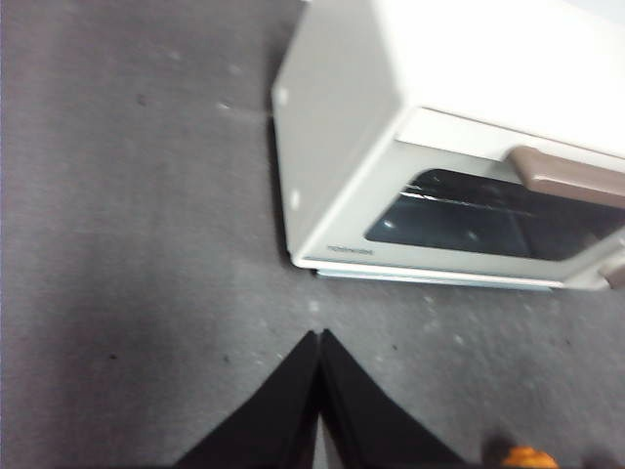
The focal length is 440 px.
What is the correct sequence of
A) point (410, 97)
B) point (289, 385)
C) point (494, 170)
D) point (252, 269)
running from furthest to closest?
1. point (252, 269)
2. point (494, 170)
3. point (410, 97)
4. point (289, 385)

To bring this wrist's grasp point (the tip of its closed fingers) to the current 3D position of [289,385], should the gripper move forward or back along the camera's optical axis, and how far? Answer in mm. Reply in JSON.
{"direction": "back", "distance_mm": 33}

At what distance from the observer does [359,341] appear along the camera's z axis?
37.4cm

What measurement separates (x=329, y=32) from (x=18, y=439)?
33.1 centimetres

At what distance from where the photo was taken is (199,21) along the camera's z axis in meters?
0.54

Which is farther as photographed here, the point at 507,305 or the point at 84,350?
the point at 507,305

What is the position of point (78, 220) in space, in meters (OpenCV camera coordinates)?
(-0.183, -0.011, 0.338)

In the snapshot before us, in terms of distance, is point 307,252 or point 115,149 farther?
point 115,149

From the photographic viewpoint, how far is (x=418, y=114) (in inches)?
9.13

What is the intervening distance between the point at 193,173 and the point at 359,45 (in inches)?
7.80

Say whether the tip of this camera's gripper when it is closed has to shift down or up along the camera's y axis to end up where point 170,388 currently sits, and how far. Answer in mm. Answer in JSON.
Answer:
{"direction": "down", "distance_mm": 72}

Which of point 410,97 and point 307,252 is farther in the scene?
point 307,252

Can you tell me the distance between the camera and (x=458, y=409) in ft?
1.23

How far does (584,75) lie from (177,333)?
1.111 feet

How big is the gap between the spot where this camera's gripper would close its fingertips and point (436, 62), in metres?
0.18

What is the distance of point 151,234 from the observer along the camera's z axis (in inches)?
13.98

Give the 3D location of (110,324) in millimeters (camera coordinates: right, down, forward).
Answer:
(-143, 61, 304)

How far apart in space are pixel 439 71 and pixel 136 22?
39.7 centimetres

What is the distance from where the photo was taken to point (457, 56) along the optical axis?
0.836 ft

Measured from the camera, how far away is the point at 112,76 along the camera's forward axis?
17.07 inches

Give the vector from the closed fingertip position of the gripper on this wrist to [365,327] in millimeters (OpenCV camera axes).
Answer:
(39, 51, 260)

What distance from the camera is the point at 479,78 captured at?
25.0cm

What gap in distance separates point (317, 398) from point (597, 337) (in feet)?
1.65

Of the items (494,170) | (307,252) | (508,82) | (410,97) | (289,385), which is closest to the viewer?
(289,385)

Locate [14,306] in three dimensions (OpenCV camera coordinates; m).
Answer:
(-0.197, 0.046, 0.287)

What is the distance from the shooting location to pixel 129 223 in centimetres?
35.3

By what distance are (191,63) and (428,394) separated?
412 millimetres
